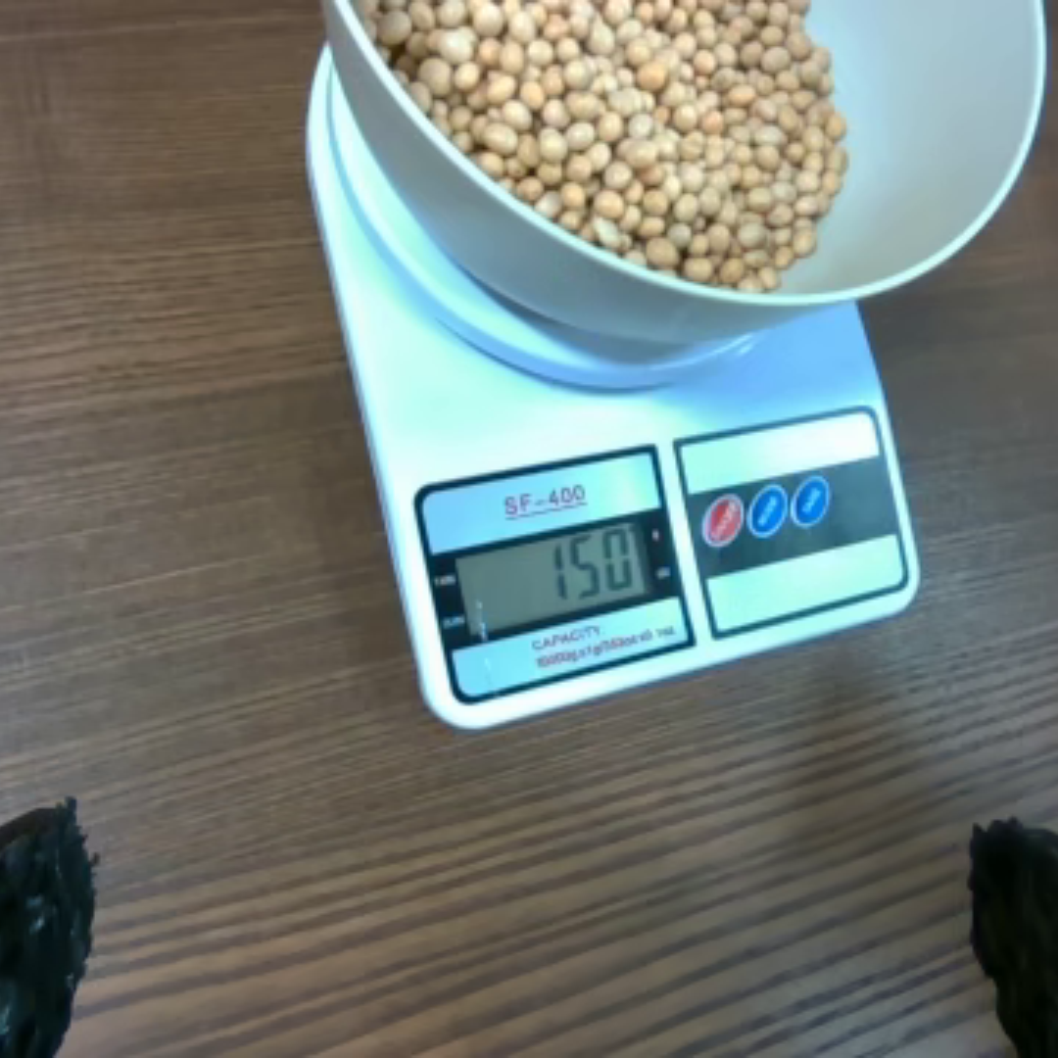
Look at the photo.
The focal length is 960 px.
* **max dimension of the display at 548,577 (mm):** 50
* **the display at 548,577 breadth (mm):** 21
